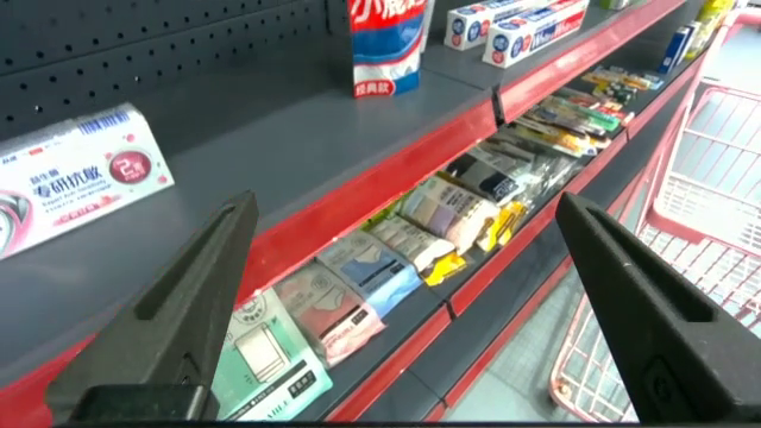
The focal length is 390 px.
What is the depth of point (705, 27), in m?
1.460
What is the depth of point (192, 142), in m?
0.384
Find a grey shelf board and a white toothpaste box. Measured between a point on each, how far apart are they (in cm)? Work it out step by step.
Grey shelf board: at (263, 126), depth ≈ 39.8 cm
White toothpaste box: at (83, 167), depth ≈ 28.1 cm
Offset across the image ≈ 11.2 cm
Depth offset = 39.8 - 28.1 = 11.7 cm
Total distance = √(offset across the image² + depth offset²) = √(11.2² + 11.7²) = 16.2 cm
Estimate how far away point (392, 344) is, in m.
0.680
